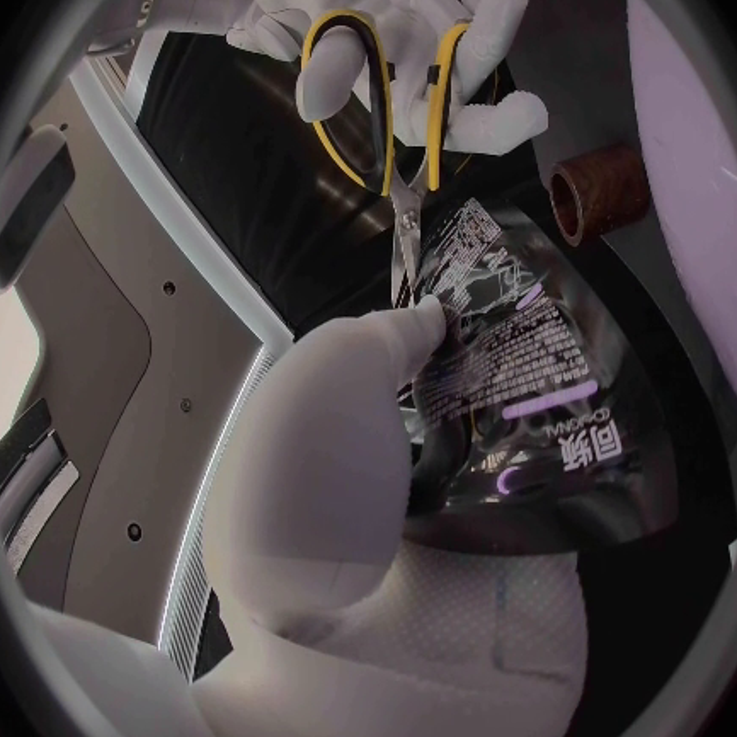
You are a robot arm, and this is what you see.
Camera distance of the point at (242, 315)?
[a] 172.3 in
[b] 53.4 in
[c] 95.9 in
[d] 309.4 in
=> b
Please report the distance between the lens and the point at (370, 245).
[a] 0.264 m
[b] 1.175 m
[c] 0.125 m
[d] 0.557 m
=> b
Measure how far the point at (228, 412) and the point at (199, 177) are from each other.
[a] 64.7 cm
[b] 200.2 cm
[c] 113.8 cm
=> c
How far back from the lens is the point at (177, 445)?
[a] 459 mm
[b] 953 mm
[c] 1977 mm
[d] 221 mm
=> b
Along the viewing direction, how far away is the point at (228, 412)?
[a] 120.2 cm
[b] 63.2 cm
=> a
